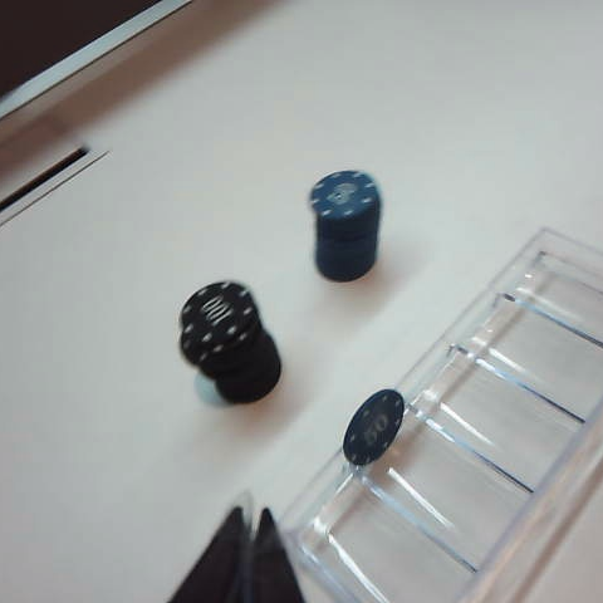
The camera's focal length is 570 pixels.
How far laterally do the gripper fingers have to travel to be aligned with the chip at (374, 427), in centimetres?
right: 4.0 cm
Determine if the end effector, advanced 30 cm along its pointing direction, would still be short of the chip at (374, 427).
no
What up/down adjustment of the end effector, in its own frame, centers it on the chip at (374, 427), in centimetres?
down: 9.4 cm
